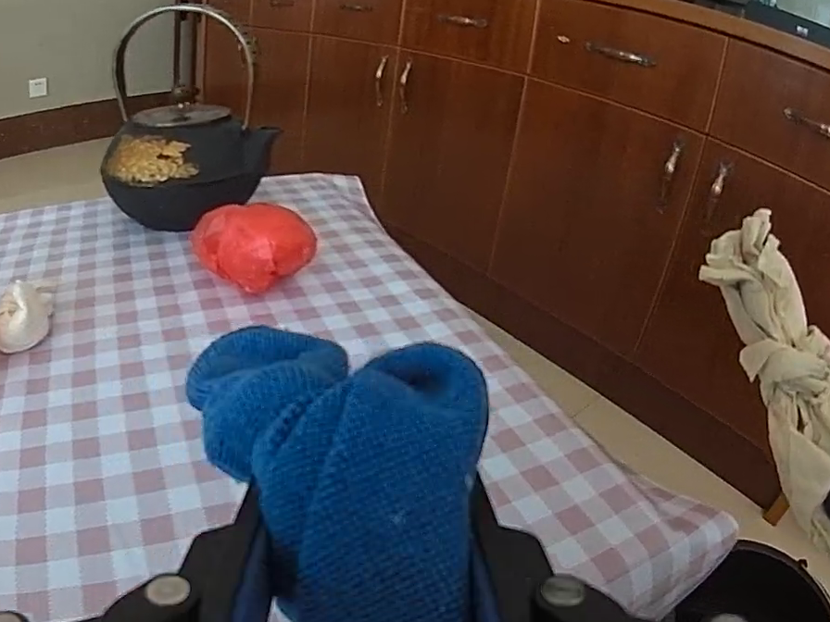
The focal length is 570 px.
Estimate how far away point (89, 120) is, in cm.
227.5
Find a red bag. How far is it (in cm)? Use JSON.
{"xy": [252, 246], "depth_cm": 34.7}
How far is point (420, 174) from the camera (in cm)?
128.6
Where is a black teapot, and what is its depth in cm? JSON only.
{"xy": [175, 162], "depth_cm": 40.6}
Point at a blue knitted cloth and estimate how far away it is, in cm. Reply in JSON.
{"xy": [360, 467], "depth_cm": 8.7}
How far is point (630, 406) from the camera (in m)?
1.012
